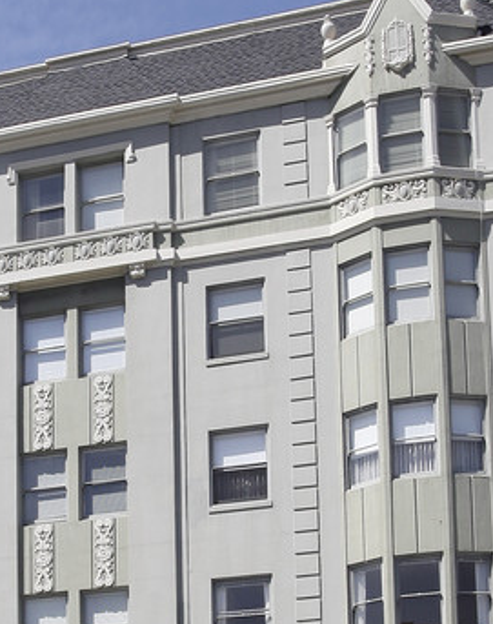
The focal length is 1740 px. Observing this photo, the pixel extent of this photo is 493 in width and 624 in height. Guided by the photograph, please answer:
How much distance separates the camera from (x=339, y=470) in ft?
113

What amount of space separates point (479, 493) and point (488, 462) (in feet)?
2.18

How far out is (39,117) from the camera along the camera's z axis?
40.0m

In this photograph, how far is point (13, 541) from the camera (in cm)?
3613

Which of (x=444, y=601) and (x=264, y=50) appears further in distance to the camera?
(x=264, y=50)

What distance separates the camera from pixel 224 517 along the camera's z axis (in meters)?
35.1

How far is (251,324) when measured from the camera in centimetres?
3638

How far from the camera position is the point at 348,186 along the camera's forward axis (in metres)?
36.1

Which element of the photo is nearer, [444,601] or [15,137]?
[444,601]

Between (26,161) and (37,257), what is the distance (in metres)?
2.37

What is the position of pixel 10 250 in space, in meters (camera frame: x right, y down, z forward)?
(-5.15, -1.36, 38.00)

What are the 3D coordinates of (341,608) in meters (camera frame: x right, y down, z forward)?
(1.84, 5.72, 33.55)

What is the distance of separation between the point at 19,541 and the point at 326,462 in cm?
678

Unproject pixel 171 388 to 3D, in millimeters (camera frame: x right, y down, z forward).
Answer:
(-1538, 1573, 36097)

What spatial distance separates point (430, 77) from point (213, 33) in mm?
6842

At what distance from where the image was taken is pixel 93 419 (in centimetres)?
3657

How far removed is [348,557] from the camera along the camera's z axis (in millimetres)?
33749

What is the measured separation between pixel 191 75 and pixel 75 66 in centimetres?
364

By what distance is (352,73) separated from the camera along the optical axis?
36.6 metres

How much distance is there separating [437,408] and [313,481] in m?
2.93
